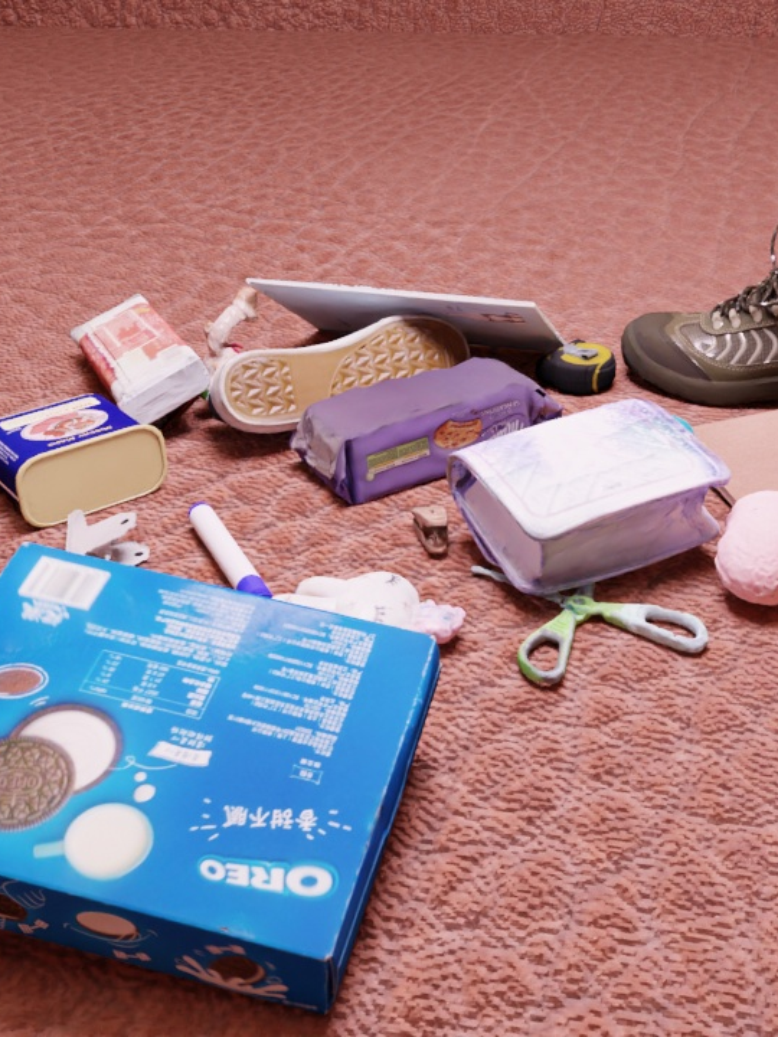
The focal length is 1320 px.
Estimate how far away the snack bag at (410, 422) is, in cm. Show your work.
Edges: (305, 462), (541, 388)
Actual size ~ 19.4 cm
Size in the image = sqrt((541 - 305)**2 + (462 - 388)**2) = 247 px
Depth = focal length * actual size / size in the image = 1320 * 19.4 / 247 = 103.7 cm
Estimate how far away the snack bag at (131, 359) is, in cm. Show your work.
Edges: (110, 308), (175, 409)
Actual size ~ 10.5 cm
Size in the image = sqrt((175 - 110)**2 + (409 - 308)**2) = 120 px
Depth = focal length * actual size / size in the image = 1320 * 10.5 / 120 = 115.5 cm
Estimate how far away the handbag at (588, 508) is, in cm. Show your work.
Edges: (471, 533), (717, 456)
Actual size ~ 17.5 cm
Size in the image = sqrt((717 - 471)**2 + (533 - 456)**2) = 258 px
Depth = focal length * actual size / size in the image = 1320 * 17.5 / 258 = 89.5 cm
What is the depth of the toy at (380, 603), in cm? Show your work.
Edges: (303, 580), (463, 623)
Actual size ~ 10.4 cm
Size in the image = sqrt((463 - 303)**2 + (623 - 580)**2) = 166 px
Depth = focal length * actual size / size in the image = 1320 * 10.4 / 166 = 82.7 cm
